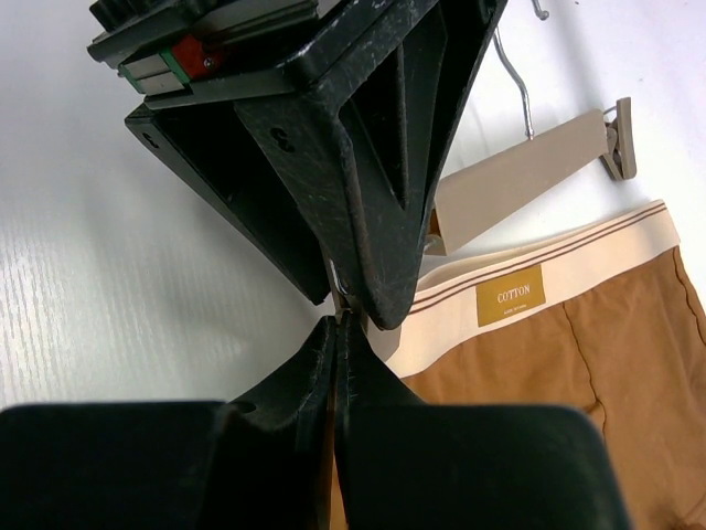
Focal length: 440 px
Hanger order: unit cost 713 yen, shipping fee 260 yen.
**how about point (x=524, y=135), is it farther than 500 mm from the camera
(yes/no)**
no

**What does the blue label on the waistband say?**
The label is actually gold or mustard, and it says "COTTON".

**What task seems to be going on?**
Robot grippers seem to be clipping underwear onto a hanger or taking it off.

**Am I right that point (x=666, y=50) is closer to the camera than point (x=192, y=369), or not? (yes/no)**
no

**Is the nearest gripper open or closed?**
Closed, or nearly so

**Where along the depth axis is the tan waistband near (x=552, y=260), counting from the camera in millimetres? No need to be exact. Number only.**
273

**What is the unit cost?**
713 yen

